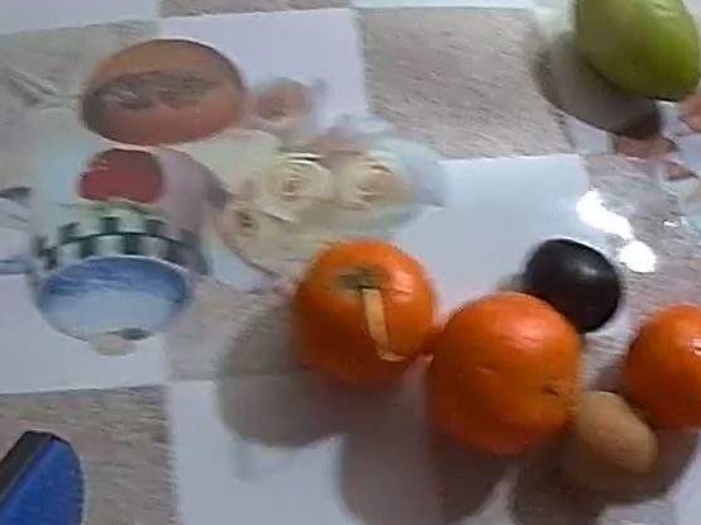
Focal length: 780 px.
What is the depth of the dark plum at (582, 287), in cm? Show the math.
Physical span ≈ 2.9 cm
Edge pixels: (530, 253), (618, 311)
Span in the image = √((618 - 530)² + (311 - 253)²) = 105 px
Distance from the camera = focal length × physical span / span in the image = 780 × 2.9 / 105 = 21.5 cm
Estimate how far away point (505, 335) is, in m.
0.179
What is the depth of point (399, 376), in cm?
19.0
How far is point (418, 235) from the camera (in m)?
0.228
